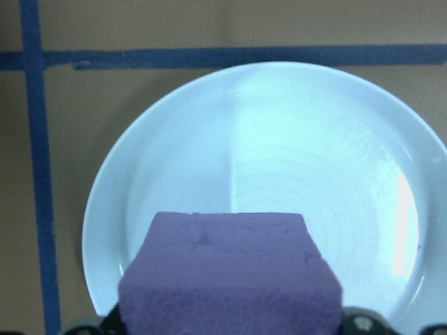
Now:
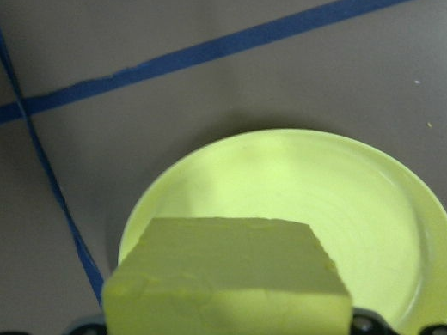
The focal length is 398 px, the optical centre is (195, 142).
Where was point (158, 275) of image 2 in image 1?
moved
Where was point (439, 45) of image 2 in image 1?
out of view
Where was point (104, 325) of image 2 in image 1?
on the gripper
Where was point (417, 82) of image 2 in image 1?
out of view
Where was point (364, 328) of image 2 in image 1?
on the gripper
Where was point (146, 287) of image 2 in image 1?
moved
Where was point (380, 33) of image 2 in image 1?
out of view
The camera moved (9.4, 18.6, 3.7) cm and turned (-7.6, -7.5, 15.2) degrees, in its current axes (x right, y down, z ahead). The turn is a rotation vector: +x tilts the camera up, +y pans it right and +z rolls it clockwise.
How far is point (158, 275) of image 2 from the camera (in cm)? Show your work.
Match in image 1: it moved, so can't triangulate
Depth by eye ≈ 11.4 cm
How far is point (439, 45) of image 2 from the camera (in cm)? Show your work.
Match in image 1: out of view, so can't triangulate
Depth by eye ≈ 20.3 cm
